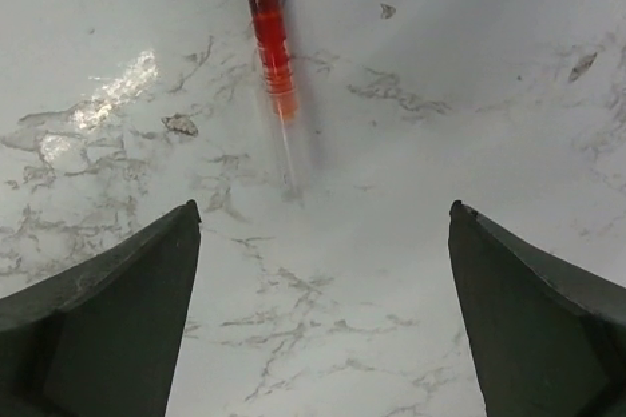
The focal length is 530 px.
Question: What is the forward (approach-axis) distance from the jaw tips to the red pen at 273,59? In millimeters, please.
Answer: 52 mm

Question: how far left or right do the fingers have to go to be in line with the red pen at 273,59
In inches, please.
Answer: left by 0.6 in

